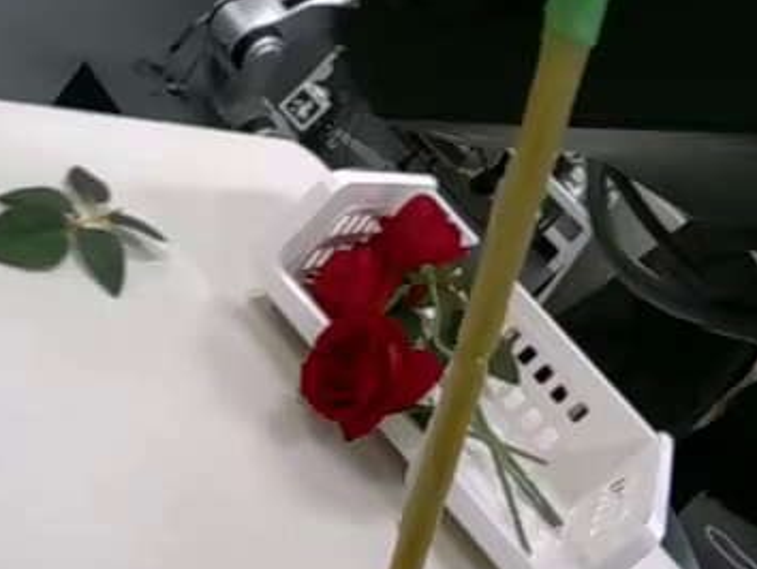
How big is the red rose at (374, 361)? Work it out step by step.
Real size ≈ 8.2 cm
Opposite edges: (322, 414), (404, 332)
Size in the image = √((404 − 322)² + (414 − 332)²) = 116 px
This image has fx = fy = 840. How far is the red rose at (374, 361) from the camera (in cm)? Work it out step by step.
Depth = focal length × real size / size in the image = 840 × 8.2 / 116 = 59.4 cm
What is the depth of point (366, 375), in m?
0.570
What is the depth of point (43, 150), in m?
0.605
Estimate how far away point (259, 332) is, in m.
0.639
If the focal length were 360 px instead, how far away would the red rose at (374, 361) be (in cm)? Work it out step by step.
Depth = focal length × real size / size in the image = 360 × 8.2 / 116 = 25.4 cm
